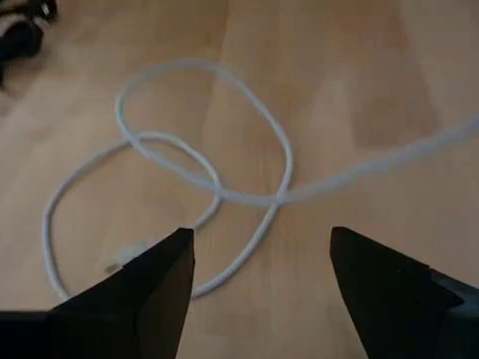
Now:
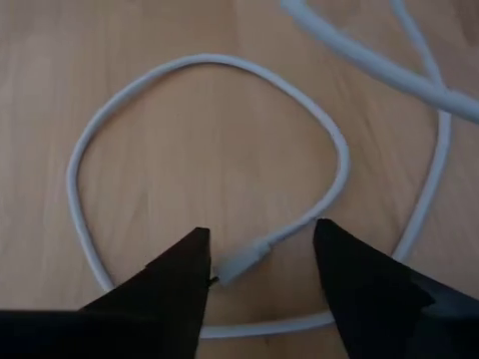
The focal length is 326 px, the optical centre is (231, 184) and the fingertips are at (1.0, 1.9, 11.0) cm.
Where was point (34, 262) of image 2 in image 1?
[18, 266]
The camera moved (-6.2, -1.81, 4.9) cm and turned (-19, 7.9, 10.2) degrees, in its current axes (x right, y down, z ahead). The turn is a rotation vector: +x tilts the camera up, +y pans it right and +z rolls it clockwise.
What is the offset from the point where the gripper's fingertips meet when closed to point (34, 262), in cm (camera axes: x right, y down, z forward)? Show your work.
In image 1: (18, 266)
Lens distortion: small
Corrected for the turn = (18, 266) rotated by (19, -7.9, -10.2) degrees = (-30, 202)
Parallax in x = -30 - 34 = -64 px
Pixels from centre = -30 - 231 = -261 px
Depth = (focal length · move right - pixels from centre · move ahead) / parallax = (326 · (-6.2) - (-261) · 4.9) / (-64) = (-2021.2 - (-1278.9)) / (-64) = -742.3 / (-64) = 11.6 cm
Right of the camera = (x - centre x) · depth / focal length = (34 - 231) · 11.6 / 326 = -7.0 cm
Down from the camera = (y - centre y) · depth / focal length = (262 - 184) · 11.6 / 326 = 2.8 cm
Offset = (right, down, depth) - fingertips = (-7.0, 2.8, 11.6) - (1.0, 1.9, 11.0) = (-8.0, 0.9, 0.6) cm
Would closing now pinch that exact spot? no
